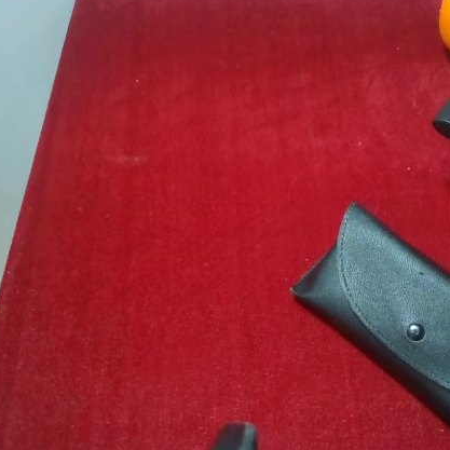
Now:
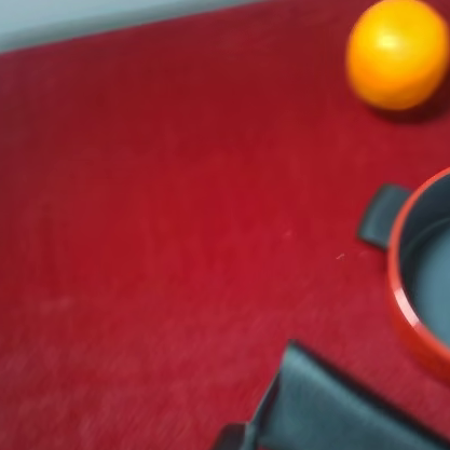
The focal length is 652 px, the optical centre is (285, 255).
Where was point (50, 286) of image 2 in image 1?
[128, 145]
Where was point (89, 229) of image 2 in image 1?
[174, 109]
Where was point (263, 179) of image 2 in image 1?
[345, 99]
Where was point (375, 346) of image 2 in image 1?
[433, 243]
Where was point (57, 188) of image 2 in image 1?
[153, 75]
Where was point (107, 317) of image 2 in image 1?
[175, 177]
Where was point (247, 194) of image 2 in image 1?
[327, 107]
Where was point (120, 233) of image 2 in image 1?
[202, 117]
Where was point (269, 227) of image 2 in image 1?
[344, 134]
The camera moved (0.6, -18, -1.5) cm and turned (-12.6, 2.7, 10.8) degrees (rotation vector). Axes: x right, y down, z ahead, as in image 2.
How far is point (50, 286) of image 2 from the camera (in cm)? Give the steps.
Same point in image 1: (128, 145)
Lens distortion: small
Corrected for the turn = (128, 145) rotated by (12.6, -2.7, -10.8) degrees = (51, 25)
Shift in y = 25 - 286 = -261 px
Pixels from centre = 25 - 255 = -230 px
Depth = (focal length * move down - pixels from centre * move ahead) / shift = (652 * (-18) - (-230) * (-1.5)) / (-261) = (-11736 - 345) / (-261) = -12081 / (-261) = 46.3 cm
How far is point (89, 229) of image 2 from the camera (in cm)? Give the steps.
Same point in image 1: (174, 109)
Lens distortion: small
Corrected for the turn = (174, 109) rotated by (12.6, -2.7, -10.8) degrees = (91, -24)
Shift in y = -24 - 229 = -253 px
Pixels from centre = -24 - 255 = -279 px
Depth = (focal length * move down - pixels from centre * move ahead) / shift = (652 * (-18) - (-279) * (-1.5)) / (-253) = (-11736 - 418.5) / (-253) = -12154.5 / (-253) = 48.0 cm
